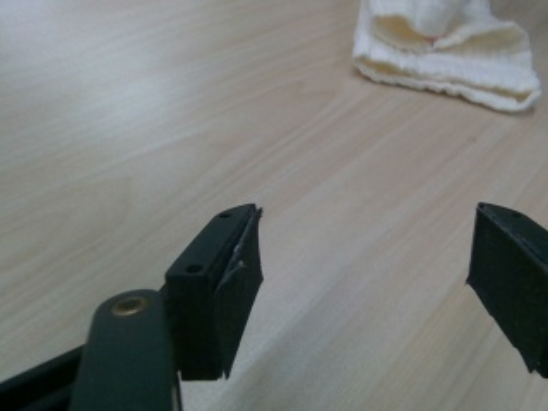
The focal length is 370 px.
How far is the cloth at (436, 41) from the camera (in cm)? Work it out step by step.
True span: about 13.5 cm
Edges: (358, 23), (531, 64)
Span in the image = sqrt((531 - 358)^2 + (64 - 23)^2) = 178 px
Distance from the camera = focal length * true span / span in the image = 370 * 13.5 / 178 = 28.1 cm
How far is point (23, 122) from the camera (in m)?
0.193
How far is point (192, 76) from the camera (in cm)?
23.5
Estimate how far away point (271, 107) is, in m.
0.228
